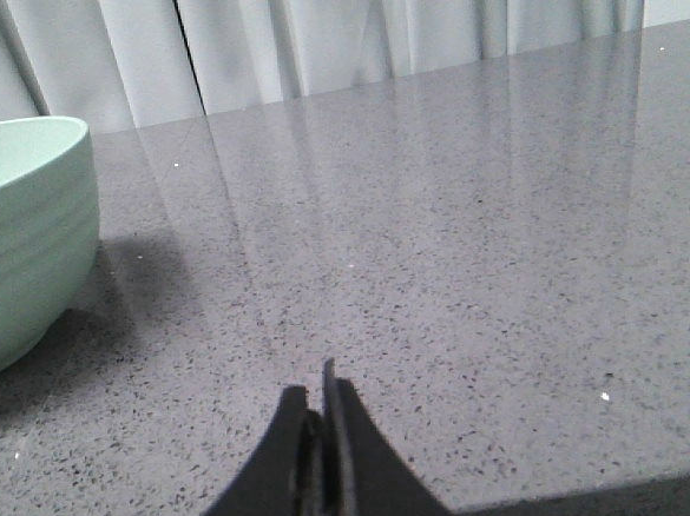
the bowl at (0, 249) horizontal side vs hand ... left
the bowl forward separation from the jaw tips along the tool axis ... 123 millimetres
